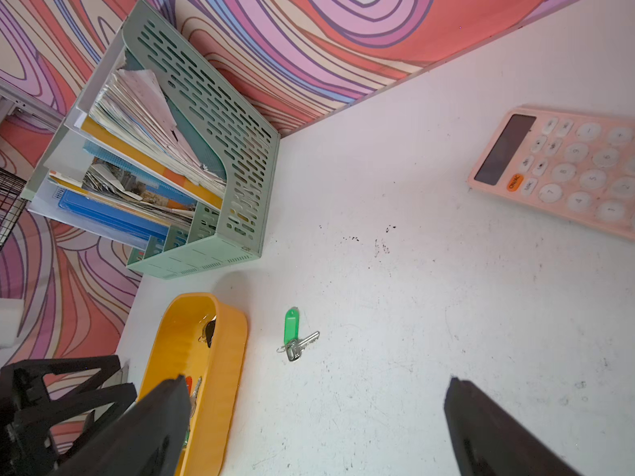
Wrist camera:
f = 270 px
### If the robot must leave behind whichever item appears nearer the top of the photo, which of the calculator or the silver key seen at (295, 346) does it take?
the silver key

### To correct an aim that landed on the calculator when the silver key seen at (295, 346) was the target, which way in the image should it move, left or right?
left

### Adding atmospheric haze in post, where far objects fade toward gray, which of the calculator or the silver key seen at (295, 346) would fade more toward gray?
the silver key

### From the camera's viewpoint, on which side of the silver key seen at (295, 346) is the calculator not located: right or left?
left

